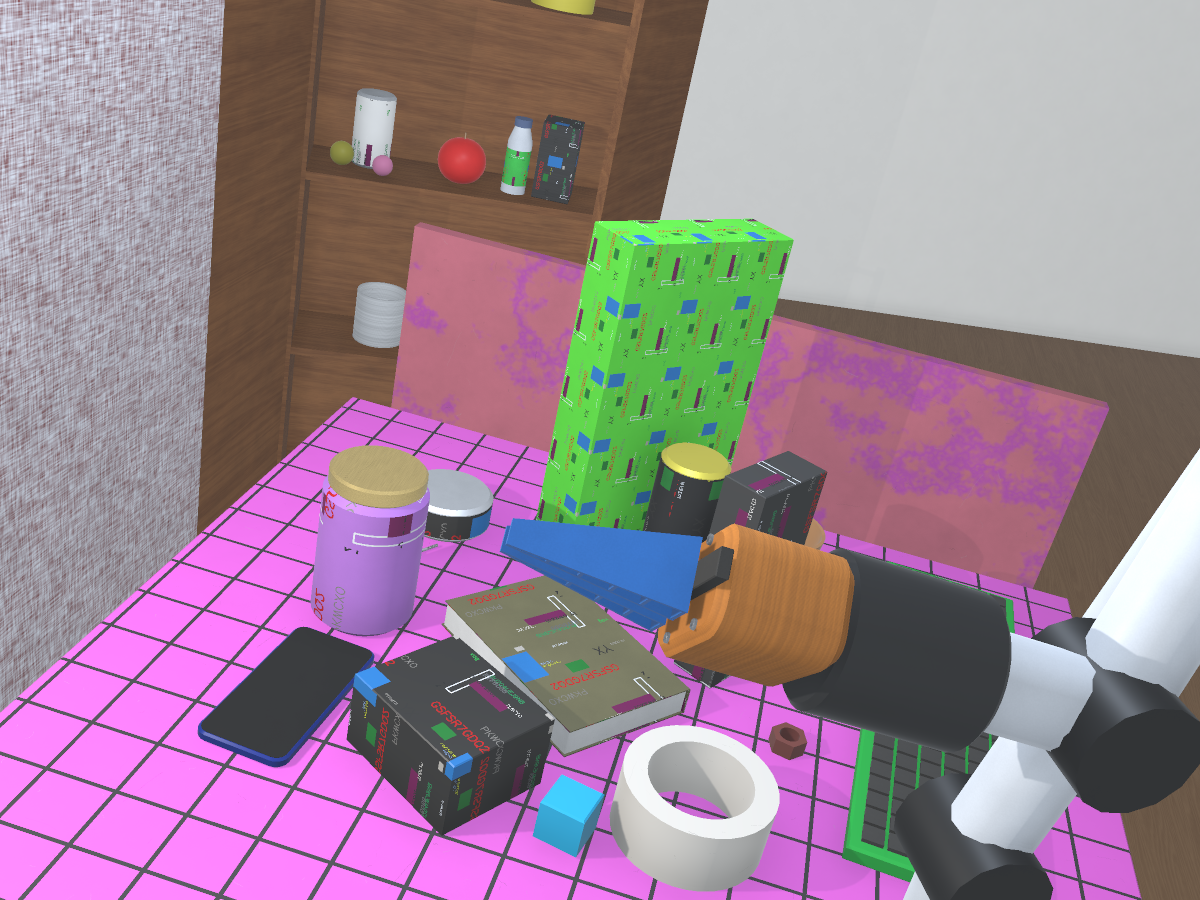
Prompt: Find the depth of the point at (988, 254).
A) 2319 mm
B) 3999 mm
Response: B

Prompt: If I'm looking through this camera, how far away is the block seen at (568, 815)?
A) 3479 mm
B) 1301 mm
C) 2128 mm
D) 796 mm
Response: D

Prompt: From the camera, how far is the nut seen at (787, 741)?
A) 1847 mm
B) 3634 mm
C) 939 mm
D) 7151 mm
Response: C

